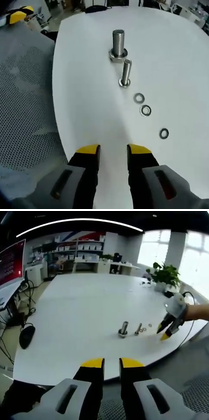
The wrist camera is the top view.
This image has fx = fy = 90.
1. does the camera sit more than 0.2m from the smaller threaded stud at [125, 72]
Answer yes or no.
no
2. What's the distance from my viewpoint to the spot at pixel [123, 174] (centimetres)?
The camera is 12cm from the spot at pixel [123, 174].
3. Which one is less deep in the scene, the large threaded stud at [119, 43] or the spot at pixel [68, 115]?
The large threaded stud at [119, 43] is the nearer one.
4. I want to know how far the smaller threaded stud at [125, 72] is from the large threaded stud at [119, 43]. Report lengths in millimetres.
My estimate is 58mm.
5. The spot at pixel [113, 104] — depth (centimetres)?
The spot at pixel [113, 104] sits about 15cm away.
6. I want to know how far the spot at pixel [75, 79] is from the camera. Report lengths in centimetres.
It's roughly 17cm from the lens.
